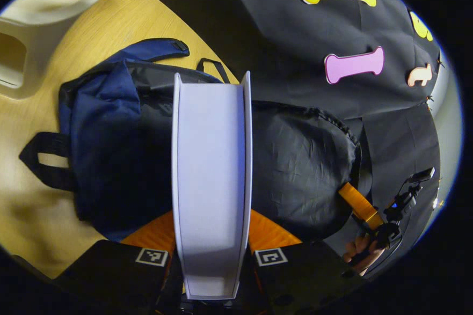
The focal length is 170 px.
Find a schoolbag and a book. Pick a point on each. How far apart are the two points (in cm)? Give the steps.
Schoolbag: at (107, 139), depth ≈ 15.0 cm
Book: at (211, 166), depth ≈ 9.2 cm
Offset across the image ≈ 10.9 cm
Depth offset = 15.0 - 9.2 = 5.8 cm
Distance = √(offset across the image² + depth offset²) = √(10.9² + 5.8²) = 12.3 cm
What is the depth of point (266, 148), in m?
0.20
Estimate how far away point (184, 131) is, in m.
0.09
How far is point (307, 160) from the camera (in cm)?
19.6
